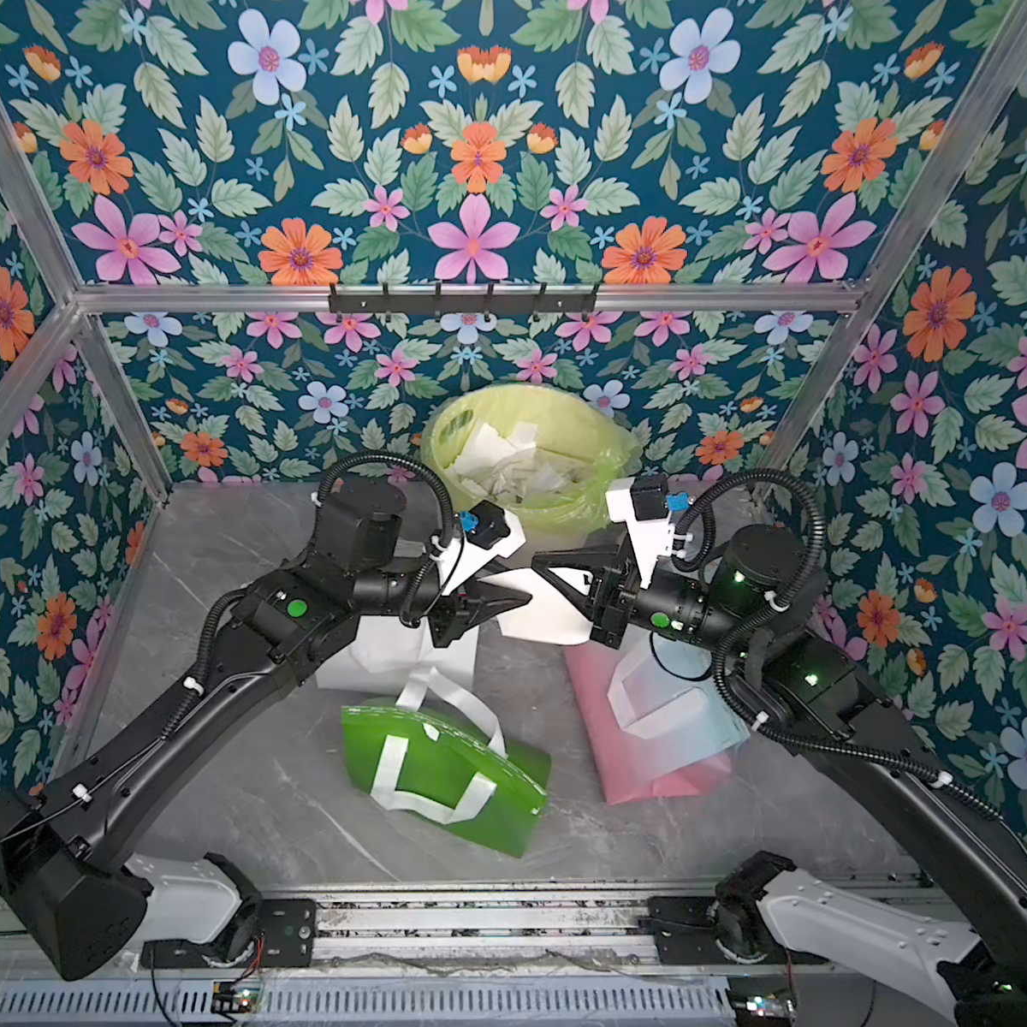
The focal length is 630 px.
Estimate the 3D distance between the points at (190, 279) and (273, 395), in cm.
22.9
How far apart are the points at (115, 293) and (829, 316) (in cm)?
110.8
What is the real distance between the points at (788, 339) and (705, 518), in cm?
66.7
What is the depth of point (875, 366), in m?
0.958
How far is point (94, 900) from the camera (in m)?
0.430
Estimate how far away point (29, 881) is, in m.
0.433
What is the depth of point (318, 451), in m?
1.198
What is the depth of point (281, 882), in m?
0.799
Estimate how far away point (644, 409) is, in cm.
113.6
